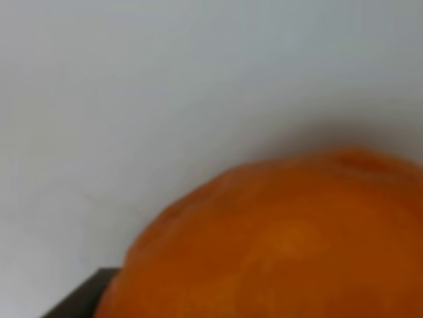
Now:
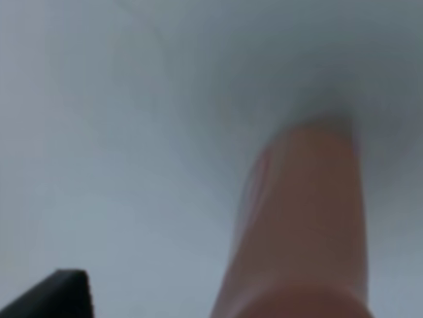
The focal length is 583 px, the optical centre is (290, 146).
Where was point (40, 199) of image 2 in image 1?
out of view
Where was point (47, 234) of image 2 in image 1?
out of view
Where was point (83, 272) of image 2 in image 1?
on the gripper
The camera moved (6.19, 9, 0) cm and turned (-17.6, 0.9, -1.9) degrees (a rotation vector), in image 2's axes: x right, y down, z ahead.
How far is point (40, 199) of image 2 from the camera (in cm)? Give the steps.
Same point in image 1: out of view, so can't triangulate
Estimated depth ≈ 17.9 cm
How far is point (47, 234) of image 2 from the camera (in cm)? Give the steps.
Same point in image 1: out of view, so can't triangulate
Estimated depth ≈ 18.3 cm
